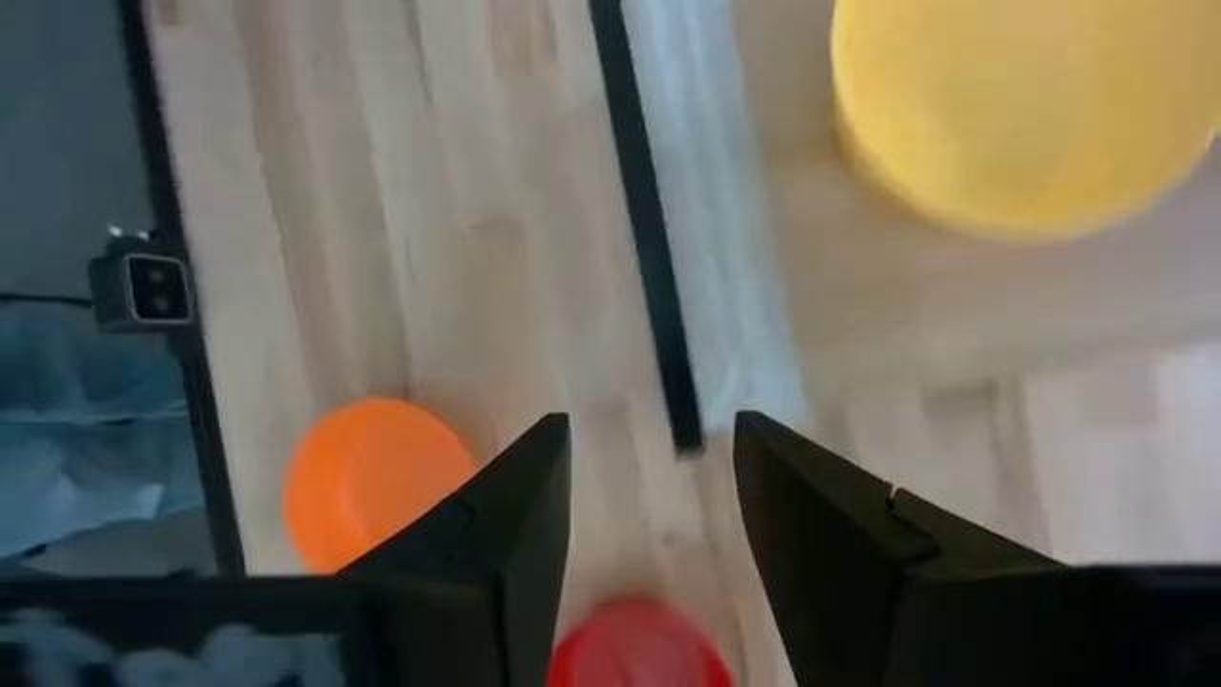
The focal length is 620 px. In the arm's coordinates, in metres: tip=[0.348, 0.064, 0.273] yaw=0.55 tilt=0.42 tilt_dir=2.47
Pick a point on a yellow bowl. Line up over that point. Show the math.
Yellow bowl: pixel (1033, 105)
Going straight down, the gripper lands at: (687, 403)
Gap right in the image ≈ 0.132 m
Gap up in the image ≈ 0.114 m
Image right, in the arm's axes = (cos(yaw), sin(yaw)) = (cos(0.55), sin(0.55)) = (0.853, 0.523)
Image up, in the arm's axes = (-sin(yaw), cos(yaw)) = (-0.523, 0.853)
Move = gap right × image right + gap up × image up = 0.132 × (0.853, 0.523) + 0.114 × (-0.523, 0.853) = (0.053, 0.166) m
New position = tip + move = (0.348, 0.064) + (0.053, 0.166) = (0.401, 0.230) m
Distance to move = √(0.053² + 0.166²) = 0.174 m
Lined up before moving (within 0.02 m)? 0.174 ≥ 0.02, so no
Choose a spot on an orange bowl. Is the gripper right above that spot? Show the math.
Orange bowl: pixel (384, 460)
Going straight down, the gripper lands at: (687, 403)
Gap right in the image ≈ -0.198 m
Gap up in the image ≈ -0.047 m
Image right, in the arm's axes = (cos(yaw), sin(yaw)) = (cos(0.55), sin(0.55)) = (0.853, 0.523)
Image up, in the arm's axes = (-sin(yaw), cos(yaw)) = (-0.523, 0.853)
Move = gap right × image right + gap up × image up = -0.198 × (0.853, 0.523) + (-0.047) × (-0.523, 0.853) = (-0.144, -0.144) m
New position = tip + move = (0.348, 0.064) + (-0.144, -0.144) = (0.204, -0.080) m
Distance to move = √((-0.144)² + (-0.144)²) = 0.204 m
Lined up (within 0.02 m)? 0.204 ≥ 0.02, so no
